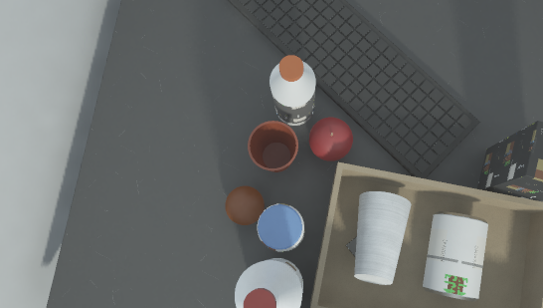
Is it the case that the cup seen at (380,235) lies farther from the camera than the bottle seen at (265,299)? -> Yep.
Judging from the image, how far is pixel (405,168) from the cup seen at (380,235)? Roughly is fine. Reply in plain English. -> The Euclidean distance from pixel (405,168) to the cup seen at (380,235) measures 14cm.
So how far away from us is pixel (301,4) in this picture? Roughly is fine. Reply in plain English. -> Relative to the camera, pixel (301,4) sits at a depth of 85cm.
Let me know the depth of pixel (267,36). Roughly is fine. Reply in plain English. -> The camera is separated from pixel (267,36) by 85cm.
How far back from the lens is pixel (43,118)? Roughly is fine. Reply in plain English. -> The camera is separated from pixel (43,118) by 80cm.
